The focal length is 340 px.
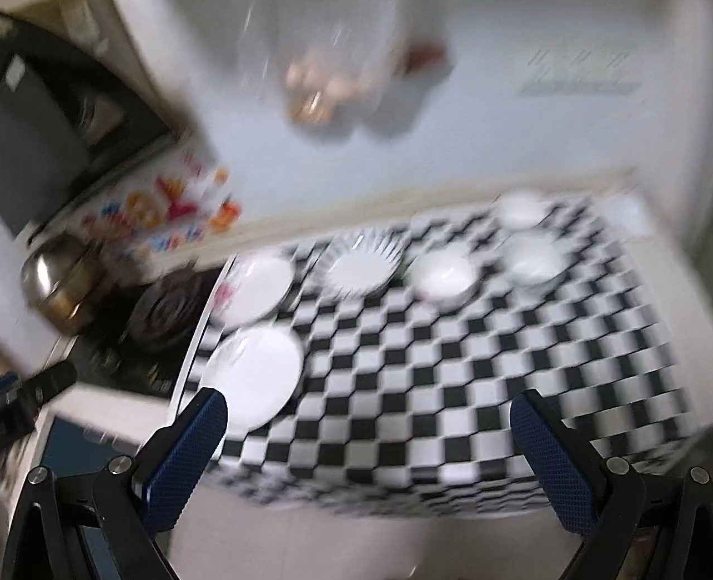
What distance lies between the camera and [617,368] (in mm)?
378

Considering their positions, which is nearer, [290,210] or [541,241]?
[541,241]

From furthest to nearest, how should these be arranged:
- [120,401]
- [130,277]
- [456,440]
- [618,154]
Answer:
[130,277], [120,401], [618,154], [456,440]

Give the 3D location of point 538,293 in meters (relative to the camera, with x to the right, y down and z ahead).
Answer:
(0.302, 0.005, 0.514)

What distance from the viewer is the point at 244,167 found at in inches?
26.95

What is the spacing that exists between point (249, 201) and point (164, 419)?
1.679 feet

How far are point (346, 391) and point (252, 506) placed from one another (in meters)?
0.993

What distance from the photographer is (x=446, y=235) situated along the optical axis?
67.4cm

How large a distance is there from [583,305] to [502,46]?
0.459 metres

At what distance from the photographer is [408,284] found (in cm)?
61.2

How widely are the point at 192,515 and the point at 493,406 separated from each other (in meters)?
1.406

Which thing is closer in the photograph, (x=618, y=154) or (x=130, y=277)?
(x=618, y=154)

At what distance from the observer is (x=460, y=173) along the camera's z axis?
2.129 feet

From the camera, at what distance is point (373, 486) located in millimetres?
391

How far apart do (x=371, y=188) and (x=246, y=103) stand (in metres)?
0.315

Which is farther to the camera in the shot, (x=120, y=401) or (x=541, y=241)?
(x=120, y=401)

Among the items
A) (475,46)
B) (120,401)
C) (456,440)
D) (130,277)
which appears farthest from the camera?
(130,277)

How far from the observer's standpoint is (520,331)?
0.480 meters

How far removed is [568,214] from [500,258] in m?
0.210

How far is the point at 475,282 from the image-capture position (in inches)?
21.70

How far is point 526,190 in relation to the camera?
65.1 cm

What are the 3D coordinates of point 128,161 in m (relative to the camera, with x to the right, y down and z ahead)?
(-0.491, -0.275, 0.579)

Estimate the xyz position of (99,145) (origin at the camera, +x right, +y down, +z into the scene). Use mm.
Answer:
(-565, -316, 544)
